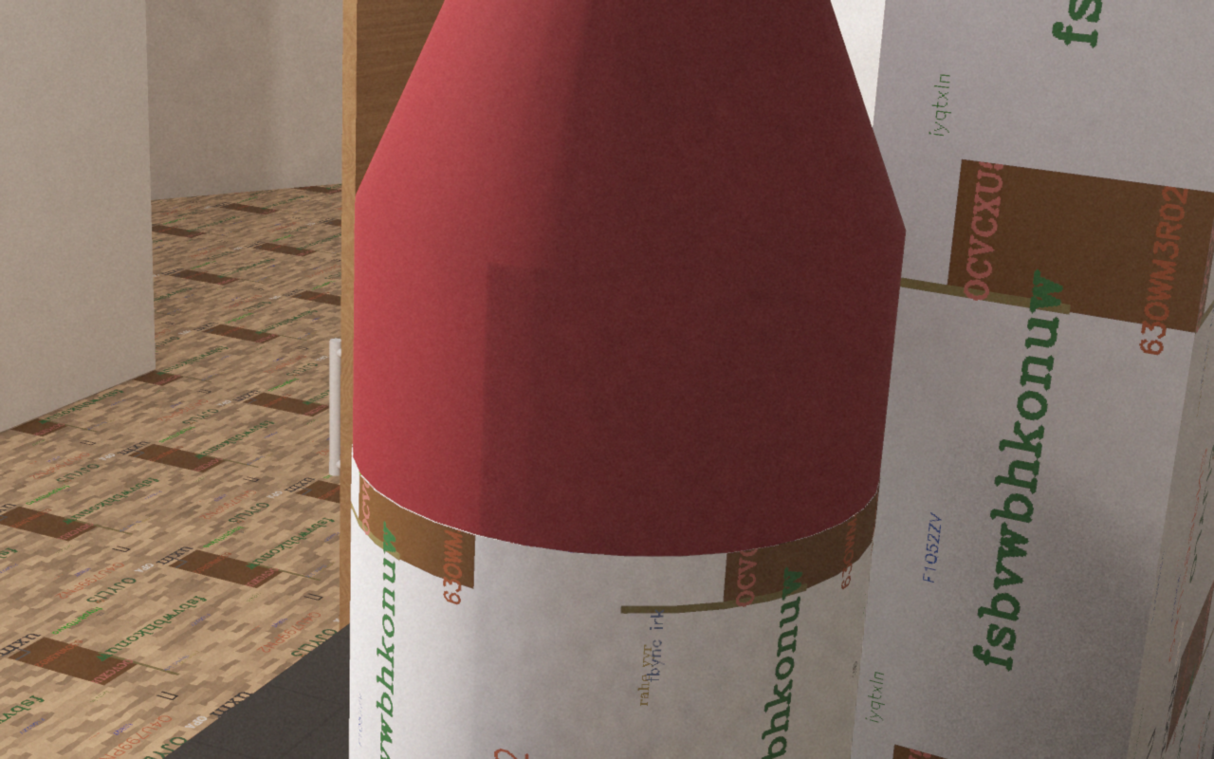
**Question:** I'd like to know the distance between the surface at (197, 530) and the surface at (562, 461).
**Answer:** It's about 198.0 centimeters.

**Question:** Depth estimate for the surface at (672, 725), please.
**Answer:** About 22.6 centimeters from the camera.

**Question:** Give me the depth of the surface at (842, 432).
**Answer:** 22.7 centimeters.

